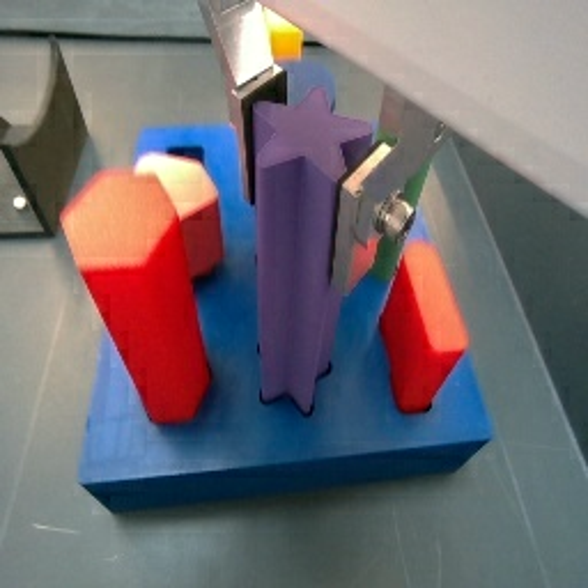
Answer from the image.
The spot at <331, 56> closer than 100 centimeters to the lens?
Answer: yes
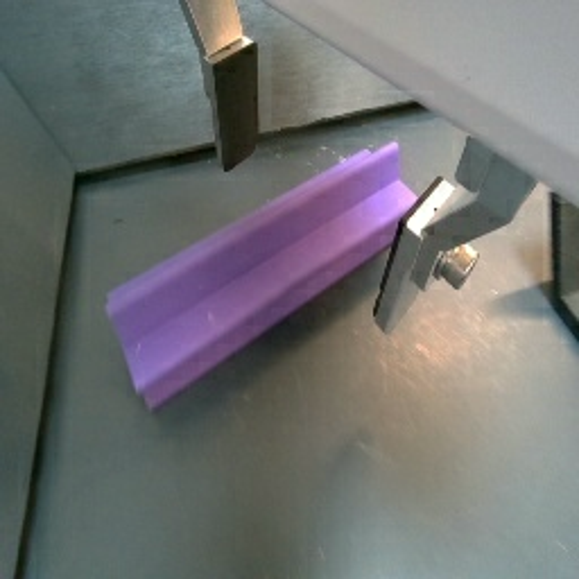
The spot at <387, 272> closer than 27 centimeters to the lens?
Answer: yes
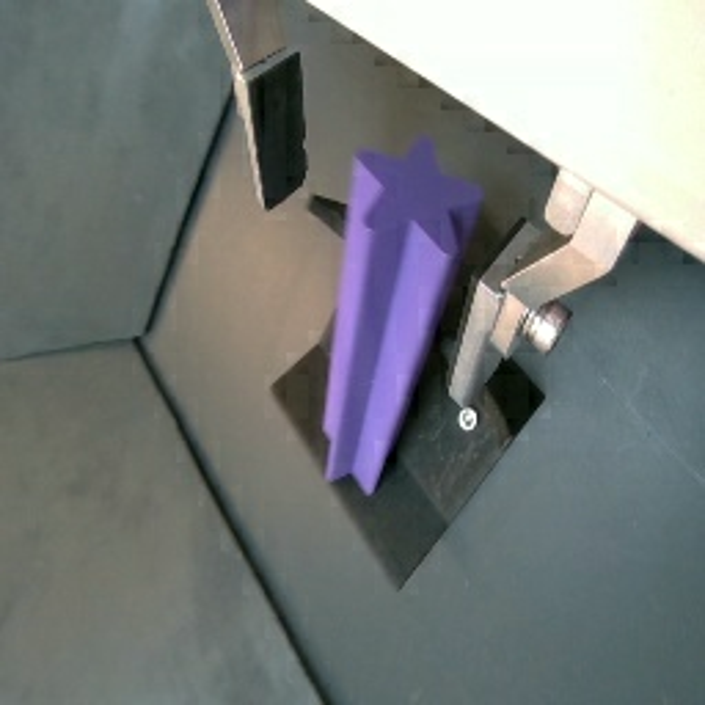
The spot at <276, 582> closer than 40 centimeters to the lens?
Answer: yes
